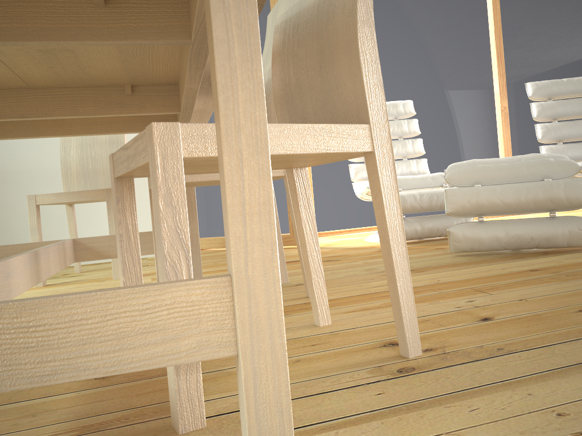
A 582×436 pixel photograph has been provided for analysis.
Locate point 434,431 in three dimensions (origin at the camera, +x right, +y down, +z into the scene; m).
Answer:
(0.19, 0.30, 0.65)

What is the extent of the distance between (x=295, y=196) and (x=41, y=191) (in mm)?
2586

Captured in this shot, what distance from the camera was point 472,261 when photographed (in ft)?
6.63

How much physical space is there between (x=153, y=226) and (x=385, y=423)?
1258 mm

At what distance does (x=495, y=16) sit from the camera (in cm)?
441

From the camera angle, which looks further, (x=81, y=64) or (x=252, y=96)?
(x=81, y=64)

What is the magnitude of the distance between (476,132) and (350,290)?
3.19 metres

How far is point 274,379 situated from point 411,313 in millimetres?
443

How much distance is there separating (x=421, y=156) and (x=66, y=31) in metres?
3.62

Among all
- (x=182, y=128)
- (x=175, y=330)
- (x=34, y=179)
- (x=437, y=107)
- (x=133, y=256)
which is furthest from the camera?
(x=437, y=107)

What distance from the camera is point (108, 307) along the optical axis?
54 centimetres

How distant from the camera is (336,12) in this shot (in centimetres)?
96

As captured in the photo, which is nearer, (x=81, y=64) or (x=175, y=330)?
(x=175, y=330)

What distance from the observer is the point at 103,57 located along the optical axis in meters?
1.30

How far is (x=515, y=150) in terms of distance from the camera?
448 cm

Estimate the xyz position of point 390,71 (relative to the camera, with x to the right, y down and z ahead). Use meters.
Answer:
(0.82, -1.08, 4.13)

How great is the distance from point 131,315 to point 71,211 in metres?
2.46

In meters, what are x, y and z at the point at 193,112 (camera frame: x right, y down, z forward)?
(-0.42, -0.39, 2.15)

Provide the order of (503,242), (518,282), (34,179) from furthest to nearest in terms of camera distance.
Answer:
1. (34,179)
2. (503,242)
3. (518,282)

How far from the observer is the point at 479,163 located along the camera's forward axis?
2417 mm

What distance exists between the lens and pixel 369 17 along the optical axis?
91 cm

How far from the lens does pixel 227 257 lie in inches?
23.6
